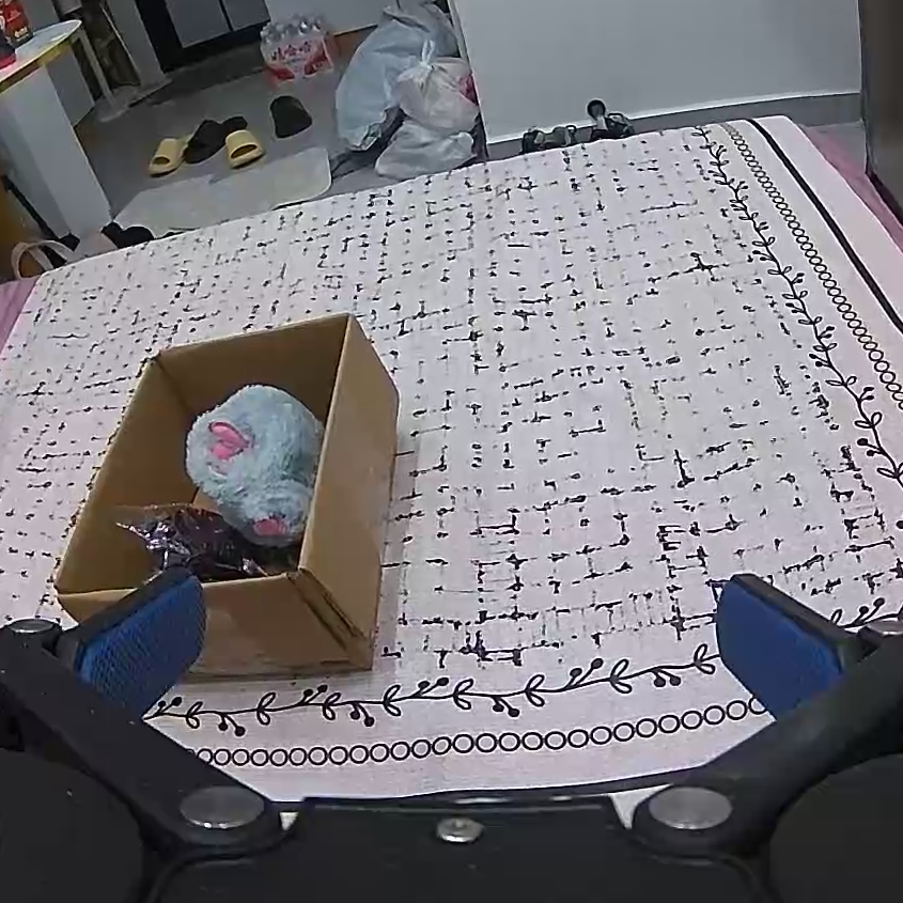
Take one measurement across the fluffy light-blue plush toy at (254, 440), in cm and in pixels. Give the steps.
True span ≈ 8.7 cm
Opposite edges: (239, 529), (264, 385)
Span in the image = √((264 - 239)² + (529 - 385)²) = 146 px
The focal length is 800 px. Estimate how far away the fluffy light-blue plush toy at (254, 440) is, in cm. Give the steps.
Distance = focal length · true span / span in the image = 800 · 8.7 / 146 = 47.7 cm
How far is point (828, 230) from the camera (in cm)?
62.0
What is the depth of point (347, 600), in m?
0.389
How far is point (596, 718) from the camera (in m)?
0.378
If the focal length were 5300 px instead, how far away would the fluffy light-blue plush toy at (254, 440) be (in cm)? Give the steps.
Distance = focal length · true span / span in the image = 5300 · 8.7 / 146 = 315.8 cm
